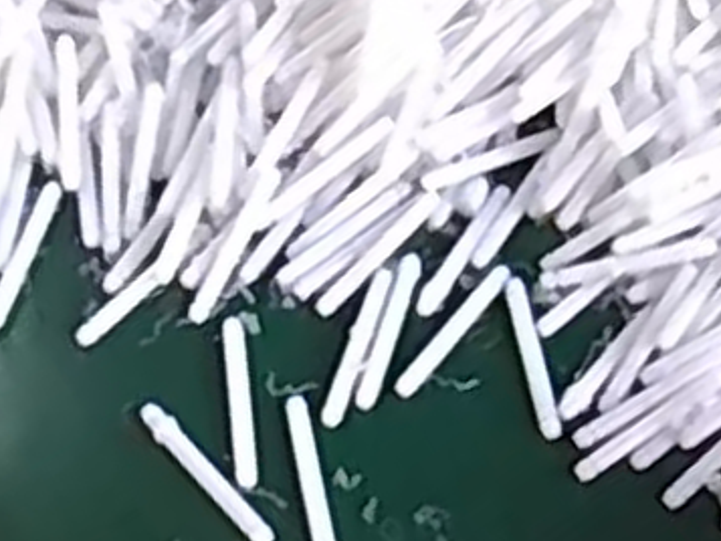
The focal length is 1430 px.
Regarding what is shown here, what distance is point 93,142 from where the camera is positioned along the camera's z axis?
0.499 meters

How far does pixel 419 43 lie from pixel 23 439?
192 mm

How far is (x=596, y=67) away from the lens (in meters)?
0.500

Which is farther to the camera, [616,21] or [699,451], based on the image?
[616,21]

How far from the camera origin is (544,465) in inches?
17.40

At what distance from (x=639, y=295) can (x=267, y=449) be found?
133mm

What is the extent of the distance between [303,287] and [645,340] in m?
0.114

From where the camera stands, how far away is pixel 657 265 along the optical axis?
472 millimetres

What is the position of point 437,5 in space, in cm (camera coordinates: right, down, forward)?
(2.8, -9.5, 51.5)

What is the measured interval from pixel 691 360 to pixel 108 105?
0.218 meters

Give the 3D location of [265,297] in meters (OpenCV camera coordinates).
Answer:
(-0.031, 0.009, 0.474)

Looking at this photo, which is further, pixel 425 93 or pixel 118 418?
pixel 425 93

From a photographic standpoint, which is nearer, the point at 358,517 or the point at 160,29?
the point at 358,517

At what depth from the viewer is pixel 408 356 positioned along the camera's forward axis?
1.512 ft

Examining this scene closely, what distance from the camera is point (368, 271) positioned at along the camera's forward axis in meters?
0.478

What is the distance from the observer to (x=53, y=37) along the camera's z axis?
0.514 metres

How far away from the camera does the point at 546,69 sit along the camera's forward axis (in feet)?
1.651

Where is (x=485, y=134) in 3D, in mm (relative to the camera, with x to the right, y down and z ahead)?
(44, -48, 503)

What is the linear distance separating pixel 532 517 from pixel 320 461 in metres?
0.068

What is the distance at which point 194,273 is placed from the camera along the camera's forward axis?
0.476m

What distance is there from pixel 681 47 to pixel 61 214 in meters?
0.222
